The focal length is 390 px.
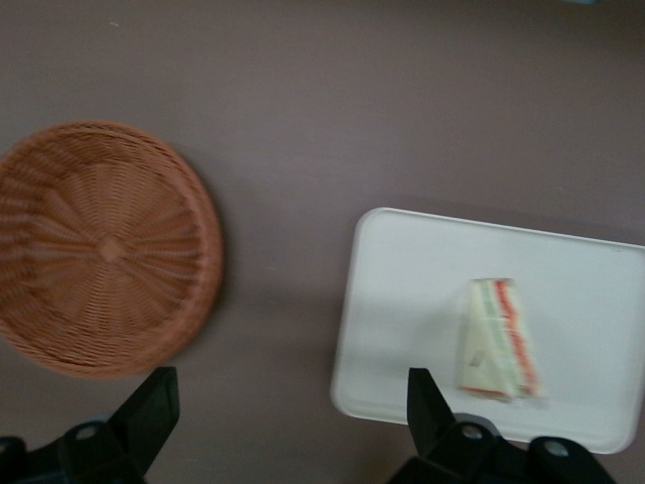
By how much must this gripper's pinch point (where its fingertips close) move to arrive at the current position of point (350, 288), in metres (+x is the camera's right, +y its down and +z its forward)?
(0.043, -0.001, 0.324)

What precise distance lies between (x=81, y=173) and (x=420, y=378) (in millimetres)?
498

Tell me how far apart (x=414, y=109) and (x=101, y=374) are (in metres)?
0.481

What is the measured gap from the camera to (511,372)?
0.417 metres

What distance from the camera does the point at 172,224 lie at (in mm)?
473

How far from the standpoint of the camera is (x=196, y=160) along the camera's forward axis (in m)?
0.482

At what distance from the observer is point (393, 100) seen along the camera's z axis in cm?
47.4

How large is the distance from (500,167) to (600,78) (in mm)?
158

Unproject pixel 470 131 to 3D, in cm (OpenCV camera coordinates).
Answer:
(17.6, -14.1, 47.4)

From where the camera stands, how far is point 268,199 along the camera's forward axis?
1.585 feet

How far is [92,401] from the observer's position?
0.504 meters

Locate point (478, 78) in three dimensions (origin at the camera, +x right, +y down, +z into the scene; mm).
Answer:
(185, -204, 470)

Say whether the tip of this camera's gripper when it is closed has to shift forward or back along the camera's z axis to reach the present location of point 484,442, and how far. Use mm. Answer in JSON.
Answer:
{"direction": "back", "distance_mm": 65}

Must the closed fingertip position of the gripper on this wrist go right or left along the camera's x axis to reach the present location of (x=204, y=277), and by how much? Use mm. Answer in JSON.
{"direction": "left", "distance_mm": 126}

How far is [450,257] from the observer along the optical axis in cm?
48.3

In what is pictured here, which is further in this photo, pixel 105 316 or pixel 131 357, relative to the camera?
pixel 105 316

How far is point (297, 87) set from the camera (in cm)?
47.5

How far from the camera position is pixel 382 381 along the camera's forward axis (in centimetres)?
49.3

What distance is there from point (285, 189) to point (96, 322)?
0.289 meters

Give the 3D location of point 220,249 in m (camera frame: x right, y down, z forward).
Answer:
(-0.118, 0.003, 0.439)

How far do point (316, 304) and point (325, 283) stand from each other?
0.090ft

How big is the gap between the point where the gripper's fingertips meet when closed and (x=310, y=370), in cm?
34.8

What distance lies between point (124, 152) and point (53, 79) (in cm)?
14.0
